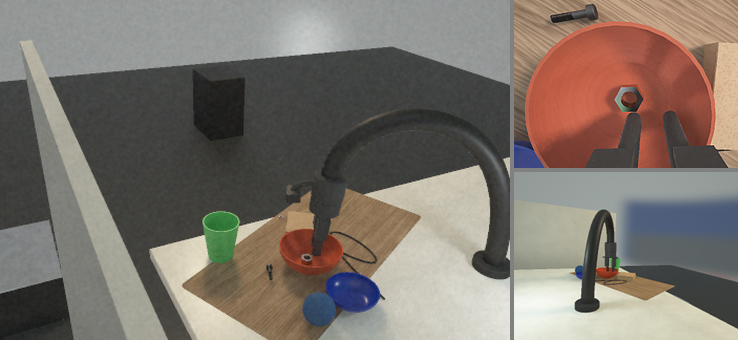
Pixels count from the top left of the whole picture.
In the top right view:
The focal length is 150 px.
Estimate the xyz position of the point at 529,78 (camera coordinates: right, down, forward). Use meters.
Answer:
(-0.105, -0.008, 0.183)

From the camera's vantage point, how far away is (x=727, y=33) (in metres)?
0.142

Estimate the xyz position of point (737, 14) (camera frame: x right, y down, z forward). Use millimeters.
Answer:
(117, -74, 137)

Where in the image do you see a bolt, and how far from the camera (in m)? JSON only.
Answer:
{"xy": [577, 14], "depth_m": 0.150}

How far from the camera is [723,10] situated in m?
0.139

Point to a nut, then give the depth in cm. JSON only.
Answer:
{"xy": [625, 104], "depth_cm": 16.1}

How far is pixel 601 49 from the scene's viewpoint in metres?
0.143

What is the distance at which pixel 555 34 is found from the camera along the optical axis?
6.64 inches

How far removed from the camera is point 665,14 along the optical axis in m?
0.148

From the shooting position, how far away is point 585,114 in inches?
6.76

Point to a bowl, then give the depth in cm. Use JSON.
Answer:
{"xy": [590, 112], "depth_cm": 17.4}

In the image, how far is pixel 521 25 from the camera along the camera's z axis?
0.172m

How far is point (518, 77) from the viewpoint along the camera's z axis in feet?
0.604
